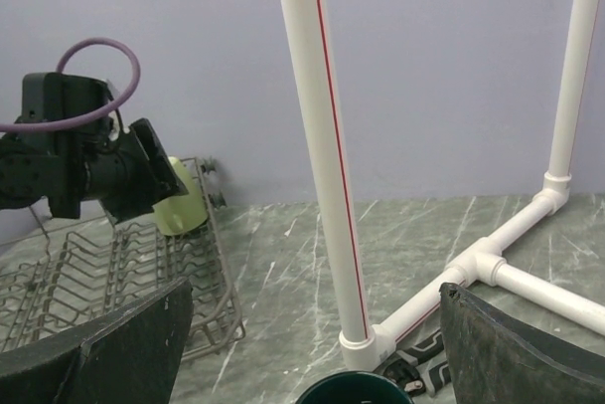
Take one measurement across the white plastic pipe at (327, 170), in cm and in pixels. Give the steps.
Real size ~ 2.3 cm
Endpoints: (313, 172), (346, 168)
Size in pixels = sqrt((346 - 313)**2 + (172 - 168)**2) = 33 px
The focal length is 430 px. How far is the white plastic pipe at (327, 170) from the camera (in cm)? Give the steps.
Depth = focal length * real size / size in pixels = 430 * 2.3 / 33 = 30.0 cm
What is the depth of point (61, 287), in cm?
61.2
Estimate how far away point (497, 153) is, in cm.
61.6
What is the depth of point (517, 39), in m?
0.53
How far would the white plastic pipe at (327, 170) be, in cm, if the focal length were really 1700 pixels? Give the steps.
Depth = focal length * real size / size in pixels = 1700 * 2.3 / 33 = 118.5 cm
